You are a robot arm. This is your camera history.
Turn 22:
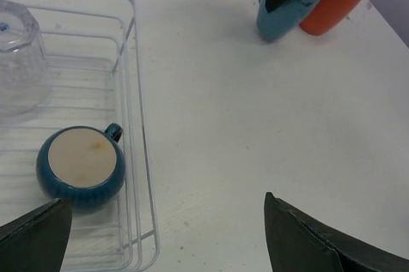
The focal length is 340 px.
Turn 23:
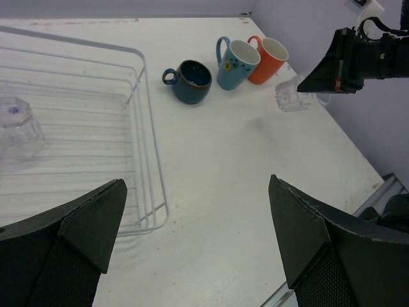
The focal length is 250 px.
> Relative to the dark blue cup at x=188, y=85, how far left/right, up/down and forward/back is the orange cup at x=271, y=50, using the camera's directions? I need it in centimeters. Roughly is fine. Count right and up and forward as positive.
21, 14, 15
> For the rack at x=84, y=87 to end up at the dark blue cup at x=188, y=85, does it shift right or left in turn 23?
right
